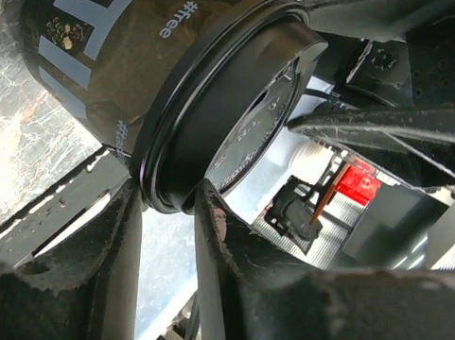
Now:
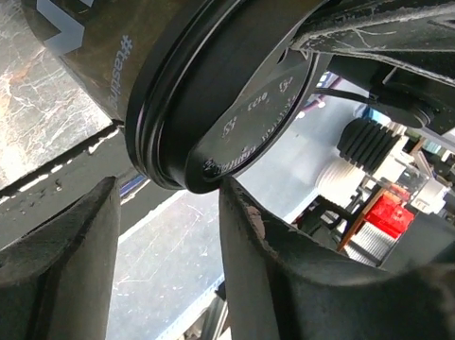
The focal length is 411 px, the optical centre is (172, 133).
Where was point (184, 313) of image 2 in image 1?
[174, 299]
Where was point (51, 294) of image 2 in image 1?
on the gripper
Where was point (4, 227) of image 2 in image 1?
[16, 246]
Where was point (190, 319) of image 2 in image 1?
[180, 304]
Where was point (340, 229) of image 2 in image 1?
[312, 201]
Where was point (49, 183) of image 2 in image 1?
[54, 202]
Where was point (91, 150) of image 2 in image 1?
[89, 168]
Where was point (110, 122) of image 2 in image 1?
[105, 141]
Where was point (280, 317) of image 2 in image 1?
on the gripper
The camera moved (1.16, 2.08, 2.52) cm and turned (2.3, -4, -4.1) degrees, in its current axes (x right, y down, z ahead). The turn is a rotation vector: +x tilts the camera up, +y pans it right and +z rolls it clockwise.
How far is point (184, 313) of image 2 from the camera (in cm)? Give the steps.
Match in image 1: (174, 299)
Lens distortion: small
Without the rotation = (174, 299) rotated by (-2.3, 4, 4.1) degrees = (190, 320)
Disparity in y = 320 - 313 = 7 px, too small to triangulate
Estimated depth ≈ 63.9 cm
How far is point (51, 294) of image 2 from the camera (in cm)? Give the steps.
Match in image 1: it moves with the camera, so can't triangulate
Estimated depth ≈ 6.2 cm
